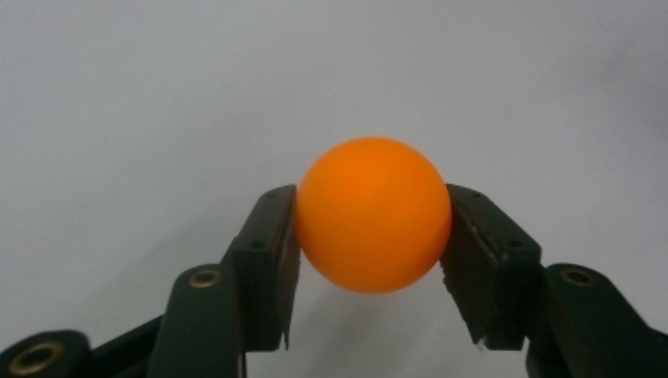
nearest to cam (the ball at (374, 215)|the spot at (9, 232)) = ball at (374, 215)
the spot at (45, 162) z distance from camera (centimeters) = 17
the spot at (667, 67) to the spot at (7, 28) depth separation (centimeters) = 4
